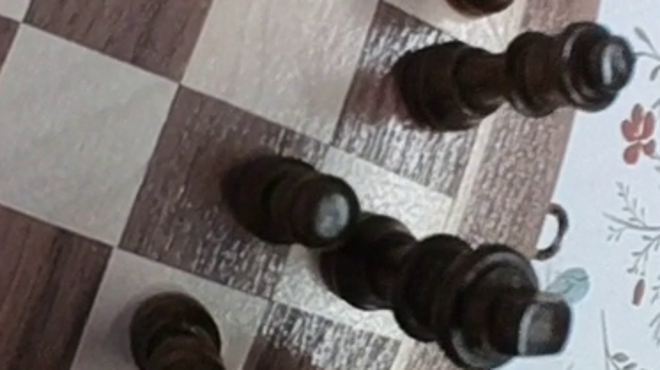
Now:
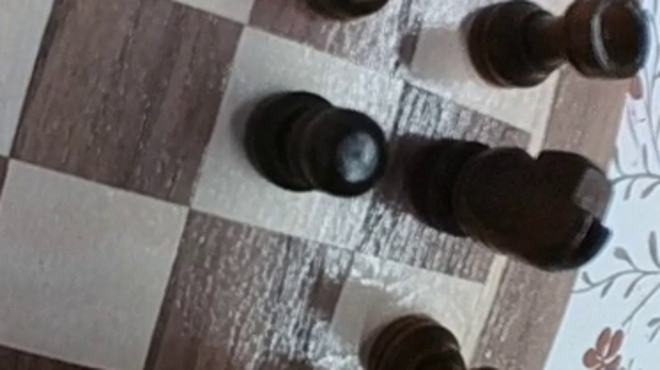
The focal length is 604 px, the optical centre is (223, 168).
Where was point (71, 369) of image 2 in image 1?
out of view
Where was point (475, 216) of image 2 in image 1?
out of view
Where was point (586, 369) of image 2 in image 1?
[625, 141]
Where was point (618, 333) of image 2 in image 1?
[649, 115]
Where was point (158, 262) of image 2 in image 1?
out of view
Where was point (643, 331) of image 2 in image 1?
out of view
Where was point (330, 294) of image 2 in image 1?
out of view
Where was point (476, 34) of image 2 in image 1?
out of view
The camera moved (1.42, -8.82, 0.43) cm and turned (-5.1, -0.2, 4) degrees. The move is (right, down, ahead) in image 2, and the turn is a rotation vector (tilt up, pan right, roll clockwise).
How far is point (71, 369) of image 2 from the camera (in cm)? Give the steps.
Match in image 1: out of view, so can't triangulate
Depth ≈ 9.5 cm
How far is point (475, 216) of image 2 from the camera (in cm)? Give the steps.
Match in image 1: out of view, so can't triangulate
Depth ≈ 8.5 cm
